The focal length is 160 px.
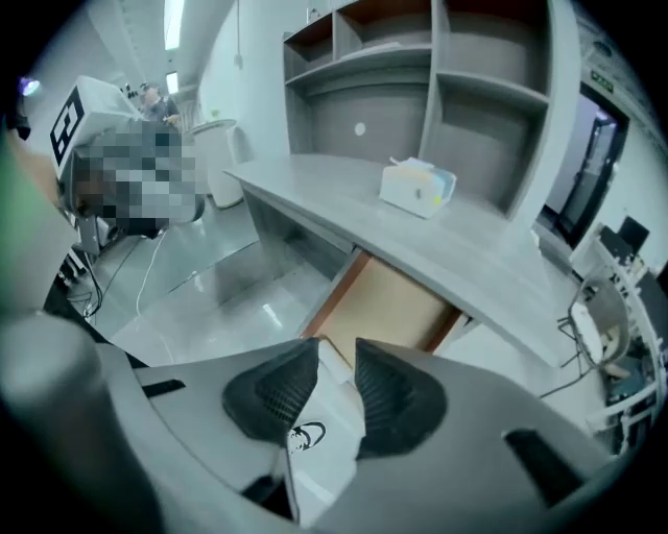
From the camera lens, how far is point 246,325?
747mm

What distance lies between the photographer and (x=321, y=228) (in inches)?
11.15

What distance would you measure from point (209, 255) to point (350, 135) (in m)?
0.928

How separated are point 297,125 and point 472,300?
838mm

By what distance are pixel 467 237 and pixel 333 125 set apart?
66.7cm

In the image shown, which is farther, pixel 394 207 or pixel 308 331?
pixel 308 331

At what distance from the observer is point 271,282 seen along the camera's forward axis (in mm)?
941

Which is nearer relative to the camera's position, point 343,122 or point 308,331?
point 308,331

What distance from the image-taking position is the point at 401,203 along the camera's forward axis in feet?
0.685

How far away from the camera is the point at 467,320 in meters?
0.154

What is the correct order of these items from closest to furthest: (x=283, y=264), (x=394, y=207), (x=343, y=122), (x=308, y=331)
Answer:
1. (x=394, y=207)
2. (x=308, y=331)
3. (x=343, y=122)
4. (x=283, y=264)

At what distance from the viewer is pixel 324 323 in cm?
28.4

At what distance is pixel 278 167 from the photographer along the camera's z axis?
16.73 inches

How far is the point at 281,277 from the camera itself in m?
0.962

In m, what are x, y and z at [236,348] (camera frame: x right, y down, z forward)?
(-0.506, 0.431, 0.659)

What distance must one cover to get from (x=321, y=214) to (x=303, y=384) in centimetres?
18.3

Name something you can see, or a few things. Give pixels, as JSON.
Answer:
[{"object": "small white packet", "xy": [329, 418]}]

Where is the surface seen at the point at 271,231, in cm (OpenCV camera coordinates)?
(-33.1, -16.8, 76.3)
